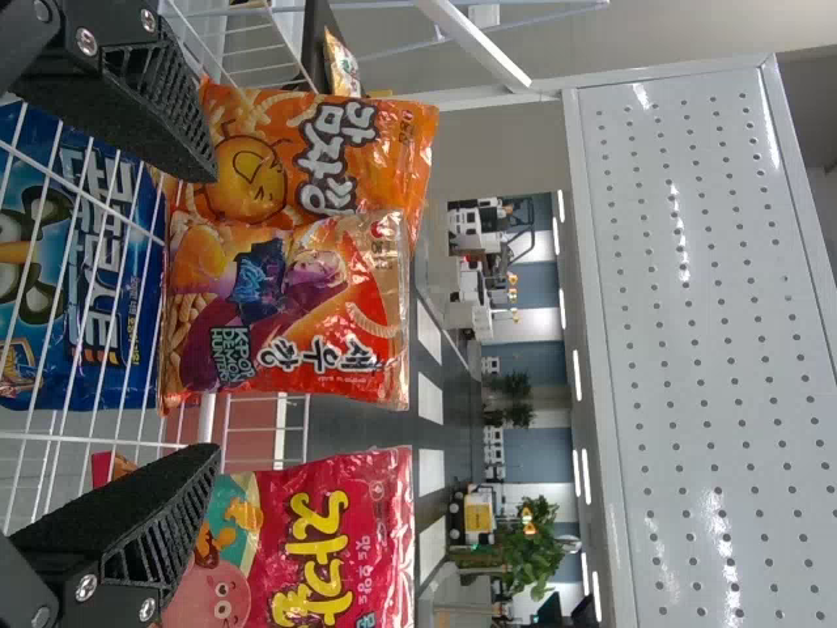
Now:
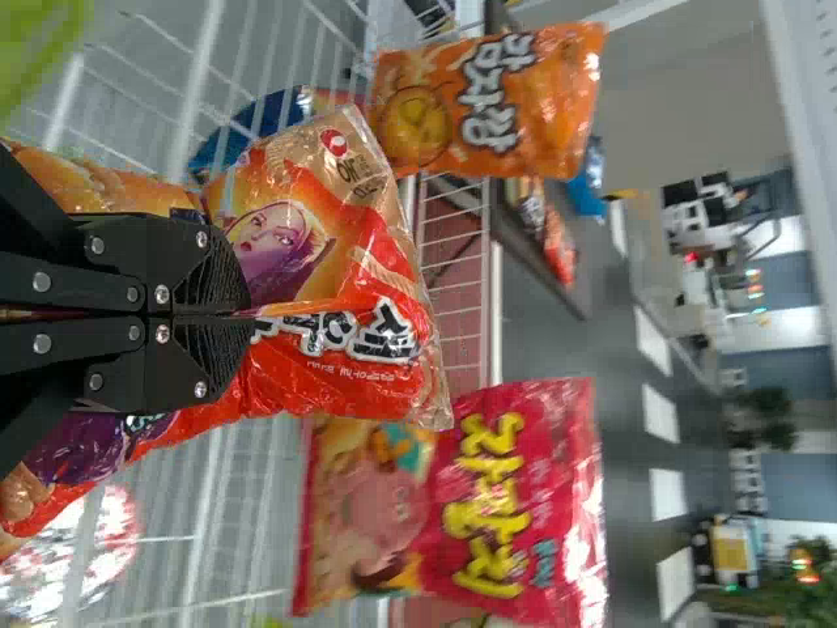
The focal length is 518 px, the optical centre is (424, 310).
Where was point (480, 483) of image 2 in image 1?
[306, 568]
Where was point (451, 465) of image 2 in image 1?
[279, 552]
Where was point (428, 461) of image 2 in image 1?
[254, 550]
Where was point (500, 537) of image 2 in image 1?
[324, 620]
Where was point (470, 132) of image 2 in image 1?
[309, 199]
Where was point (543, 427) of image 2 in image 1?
[367, 502]
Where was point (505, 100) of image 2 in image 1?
[345, 172]
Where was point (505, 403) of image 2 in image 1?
[332, 480]
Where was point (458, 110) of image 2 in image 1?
[297, 174]
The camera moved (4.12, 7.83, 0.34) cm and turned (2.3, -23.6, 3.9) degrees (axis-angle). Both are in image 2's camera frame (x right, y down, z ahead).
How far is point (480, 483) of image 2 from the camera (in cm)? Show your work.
In image 1: (306, 568)
Lens distortion: small
Without the rotation = (306, 568) rotated by (-2.3, 23.6, -3.9) degrees = (541, 595)
Disparity in y = 595 - 483 = 112 px
Pixels from centre = 595 - 310 = 285 px
Depth = (focal length * move down - pixels from centre * move ahead) / disparity = (518 * 7.83 - 285 * 0.34) / 112 = (4055.94 - 96.9) / 112 = 3959.04 / 112 = 35.3 cm
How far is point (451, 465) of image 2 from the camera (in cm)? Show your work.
In image 1: (279, 552)
Lens distortion: small
Without the rotation = (279, 552) rotated by (-2.3, 23.6, -3.9) degrees = (513, 574)
Disparity in y = 574 - 465 = 109 px
Pixels from centre = 574 - 310 = 264 px
Depth = (focal length * move down - pixels from centre * move ahead) / disparity = (518 * 7.83 - 264 * 0.34) / 109 = (4055.94 - 89.76) / 109 = 3966.18 / 109 = 36.4 cm
